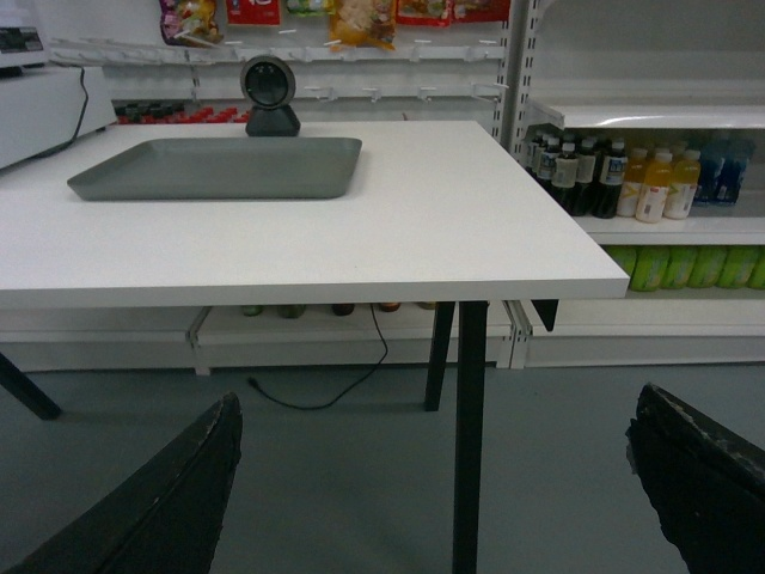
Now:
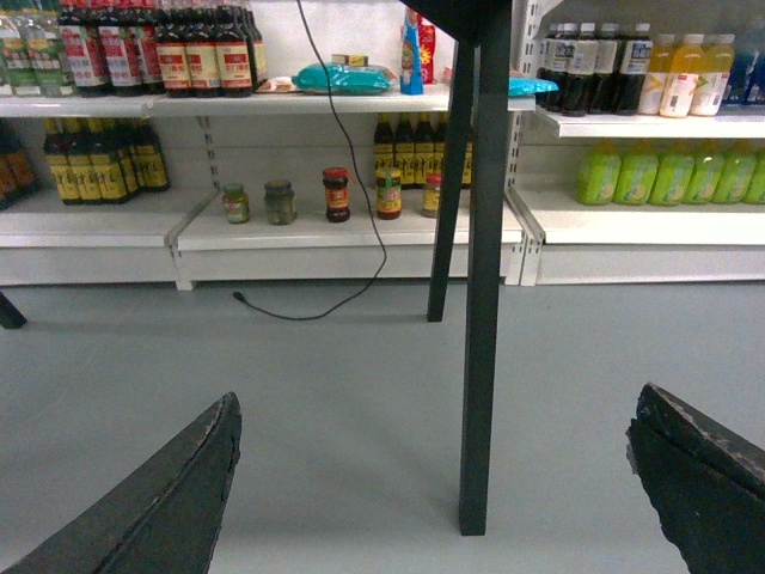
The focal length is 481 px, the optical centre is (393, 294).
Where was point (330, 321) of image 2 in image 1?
[337, 410]
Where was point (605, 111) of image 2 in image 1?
[587, 213]
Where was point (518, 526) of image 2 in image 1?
out of view
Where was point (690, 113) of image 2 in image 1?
[663, 216]
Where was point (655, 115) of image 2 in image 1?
[632, 218]
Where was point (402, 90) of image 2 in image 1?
hidden
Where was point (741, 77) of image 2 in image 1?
[710, 180]
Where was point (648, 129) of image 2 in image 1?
[624, 238]
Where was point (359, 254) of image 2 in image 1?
[362, 346]
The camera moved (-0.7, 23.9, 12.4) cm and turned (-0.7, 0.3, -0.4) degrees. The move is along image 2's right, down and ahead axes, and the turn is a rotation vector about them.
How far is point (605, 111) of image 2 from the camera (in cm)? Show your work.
In image 1: (587, 213)
Lens distortion: small
With the camera's turn undone = (587, 213) rotated by (0.7, -0.3, 0.4) degrees = (585, 208)
Disparity in y = 208 − 111 = 97 px
Pixels from centre = 208 − 294 = -86 px
Depth = (focal length × move down − pixels from centre × move ahead) / disparity = (481 × 23.9 − (-86) × 12.4) / 97 = (11495.9 − (-1066.4)) / 97 = 12562.3 / 97 = 129.5 cm
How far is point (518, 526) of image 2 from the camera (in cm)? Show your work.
In image 1: out of view, so can't triangulate
Depth by eye ≈ 71.6 cm
